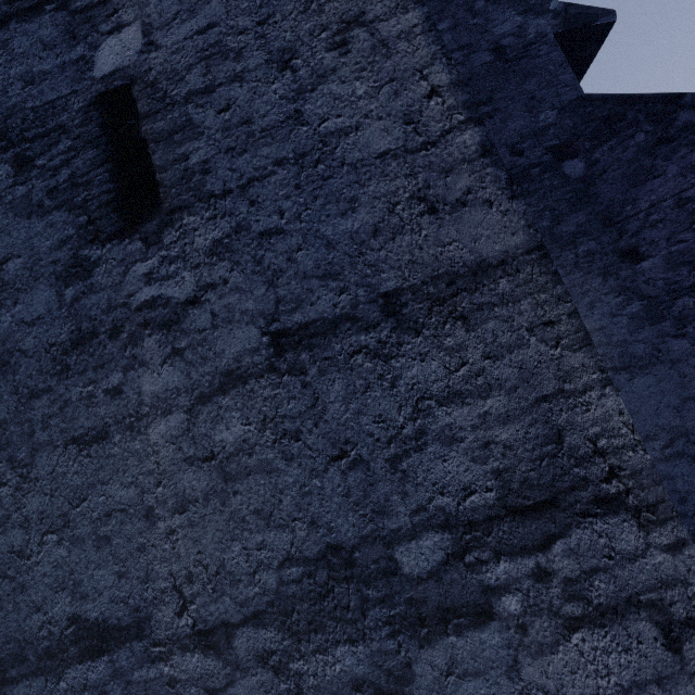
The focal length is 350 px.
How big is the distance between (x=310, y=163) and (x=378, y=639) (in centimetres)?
203

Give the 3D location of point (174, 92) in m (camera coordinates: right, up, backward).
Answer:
(-0.90, 1.33, -1.81)

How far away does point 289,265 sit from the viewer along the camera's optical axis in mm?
1591

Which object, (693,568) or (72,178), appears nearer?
(693,568)

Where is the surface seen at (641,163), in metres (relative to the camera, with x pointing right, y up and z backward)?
(2.94, 1.84, -3.48)

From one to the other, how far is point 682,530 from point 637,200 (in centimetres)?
359

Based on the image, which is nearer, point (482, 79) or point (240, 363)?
point (240, 363)

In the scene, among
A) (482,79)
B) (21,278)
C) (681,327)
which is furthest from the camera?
(482,79)

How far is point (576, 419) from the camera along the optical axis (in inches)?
52.6

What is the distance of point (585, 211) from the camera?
12.4 feet

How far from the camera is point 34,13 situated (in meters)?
2.04

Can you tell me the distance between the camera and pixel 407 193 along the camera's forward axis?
1.56 metres

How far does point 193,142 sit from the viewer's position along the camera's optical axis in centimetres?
175

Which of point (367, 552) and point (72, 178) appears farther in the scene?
point (72, 178)

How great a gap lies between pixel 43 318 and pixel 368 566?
1929 mm

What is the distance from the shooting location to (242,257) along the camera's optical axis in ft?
5.34

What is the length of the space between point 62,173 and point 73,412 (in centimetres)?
127

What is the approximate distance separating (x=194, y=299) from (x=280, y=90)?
44.1 inches

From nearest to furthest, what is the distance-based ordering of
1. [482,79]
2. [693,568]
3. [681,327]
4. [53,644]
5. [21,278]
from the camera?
[693,568] < [53,644] < [21,278] < [681,327] < [482,79]

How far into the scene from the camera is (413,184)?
156 centimetres

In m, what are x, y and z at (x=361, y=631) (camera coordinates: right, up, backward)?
(0.05, -1.10, -1.34)

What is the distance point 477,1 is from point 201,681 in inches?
265

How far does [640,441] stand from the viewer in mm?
1294
